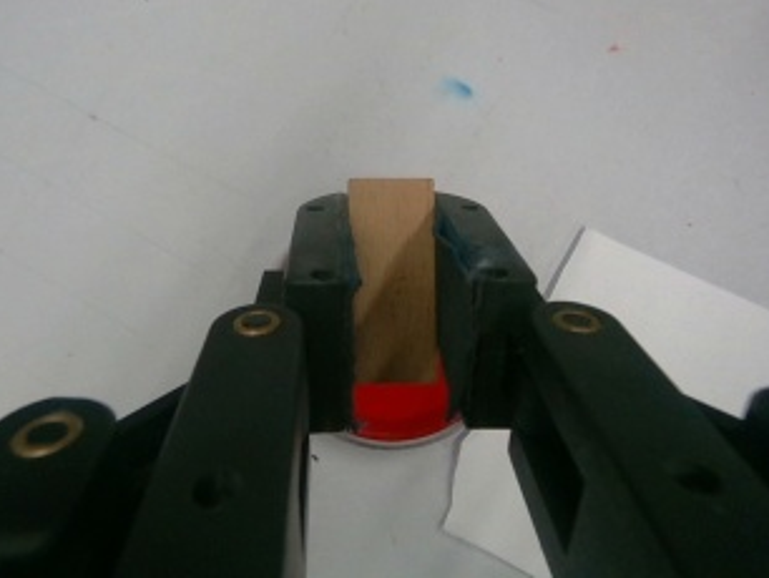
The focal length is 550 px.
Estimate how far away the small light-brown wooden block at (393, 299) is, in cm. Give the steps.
Real size ≈ 3.7 cm
Edge pixels: (391, 179), (395, 380)
Size in pixels = sqrt((395 - 391)^2 + (380 - 179)^2) = 201 px
Distance from the camera = focal length * real size / size in pixels = 550 * 3.7 / 201 = 10.1 cm
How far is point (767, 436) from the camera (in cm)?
6.3
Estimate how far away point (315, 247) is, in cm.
9.2
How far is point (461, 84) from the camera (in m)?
0.201
